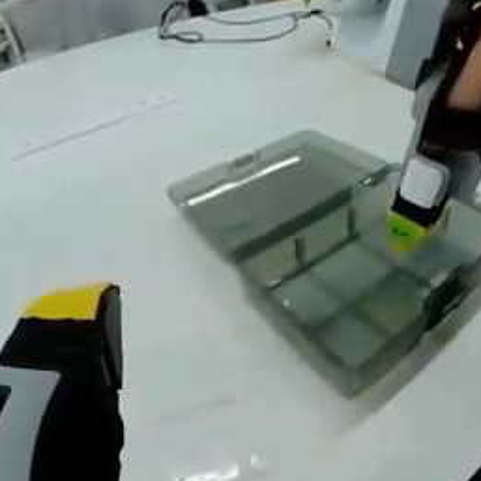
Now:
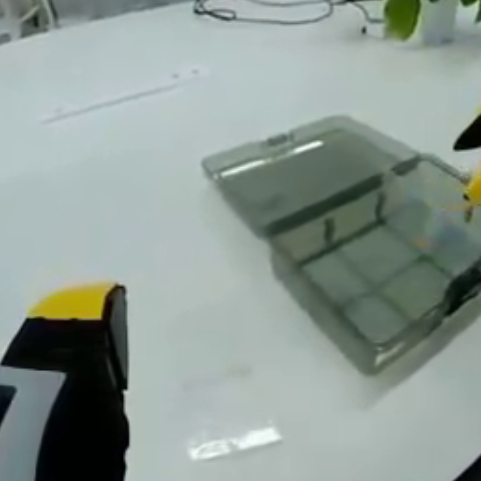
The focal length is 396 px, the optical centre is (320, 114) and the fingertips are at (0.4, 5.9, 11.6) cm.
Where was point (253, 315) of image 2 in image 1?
[228, 343]
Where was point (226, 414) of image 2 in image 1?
[211, 446]
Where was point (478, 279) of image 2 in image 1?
[458, 289]
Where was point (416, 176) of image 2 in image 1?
[386, 187]
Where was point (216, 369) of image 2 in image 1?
[197, 399]
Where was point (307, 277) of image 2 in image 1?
[279, 301]
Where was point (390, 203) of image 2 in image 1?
[361, 216]
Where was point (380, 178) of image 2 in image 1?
[350, 192]
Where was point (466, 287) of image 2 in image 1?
[447, 298]
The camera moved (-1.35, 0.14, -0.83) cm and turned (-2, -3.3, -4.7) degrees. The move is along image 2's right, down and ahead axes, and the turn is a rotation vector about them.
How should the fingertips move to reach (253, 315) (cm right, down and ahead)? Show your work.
Same point in image 1: (228, 343)
Lens distortion: too large to triangulate
Depth by eye ≈ 23.5 cm
Right of the camera ≈ -4.4 cm
Down from the camera ≈ 13.3 cm
Offset = (right, down, depth) − fingertips = (-4.4, 13.3, 23.5) − (0.4, 5.9, 11.6) = (-4.8, 7.4, 11.9) cm
Between the fingers? no
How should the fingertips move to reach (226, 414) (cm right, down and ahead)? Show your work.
Same point in image 1: (211, 446)
Lens distortion: too large to triangulate
Depth by eye ≈ 17.0 cm
Right of the camera ≈ -5.3 cm
Down from the camera ≈ 16.8 cm
Offset = (right, down, depth) − fingertips = (-5.3, 16.8, 17.0) − (0.4, 5.9, 11.6) = (-5.7, 10.9, 5.4) cm
Between the fingers? no
